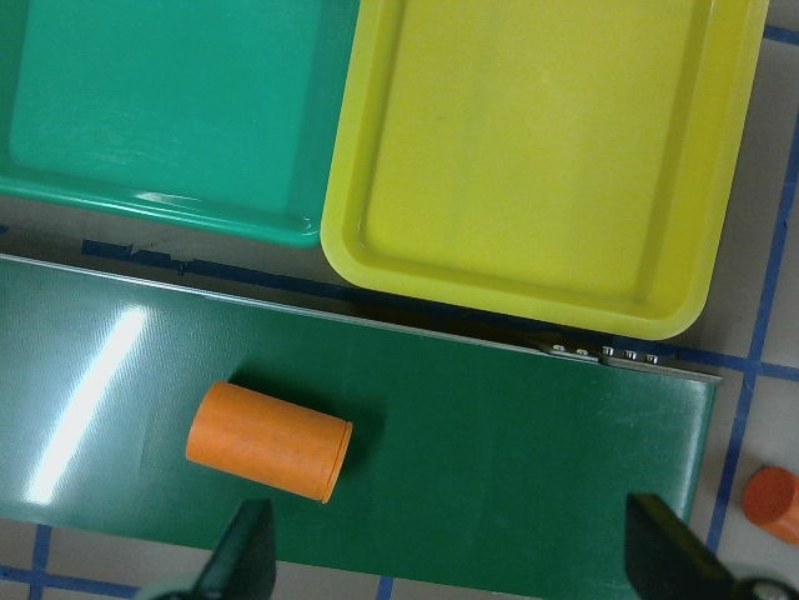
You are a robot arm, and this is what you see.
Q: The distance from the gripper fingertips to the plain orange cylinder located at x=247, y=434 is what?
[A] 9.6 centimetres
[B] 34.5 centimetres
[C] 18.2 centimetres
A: [C]
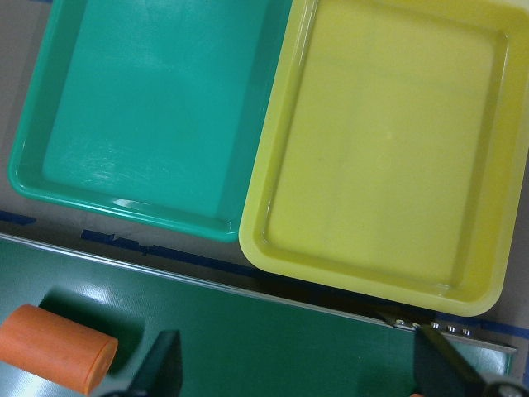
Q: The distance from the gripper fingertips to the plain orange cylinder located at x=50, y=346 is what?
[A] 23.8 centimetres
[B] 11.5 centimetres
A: [A]
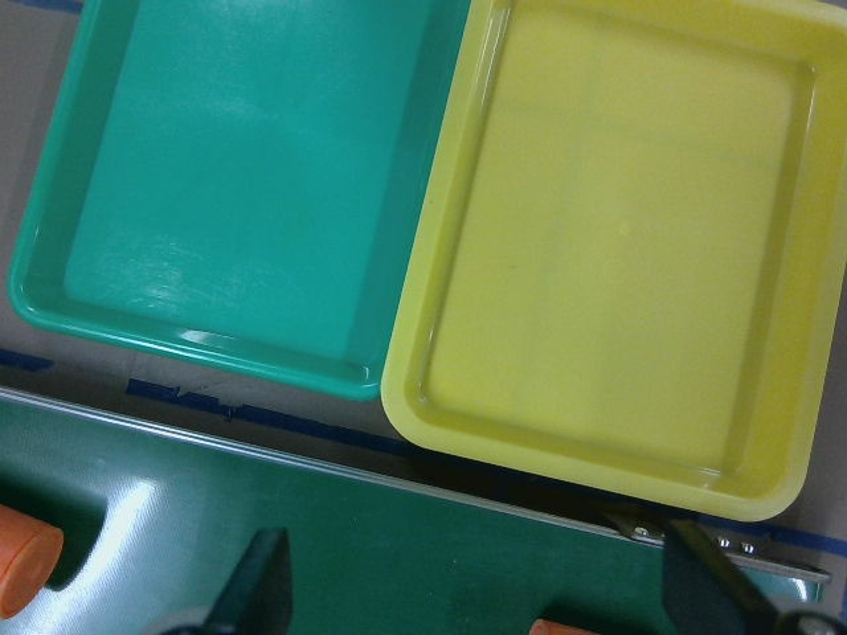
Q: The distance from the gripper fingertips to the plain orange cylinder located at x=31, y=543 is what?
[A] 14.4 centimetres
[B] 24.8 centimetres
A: [B]
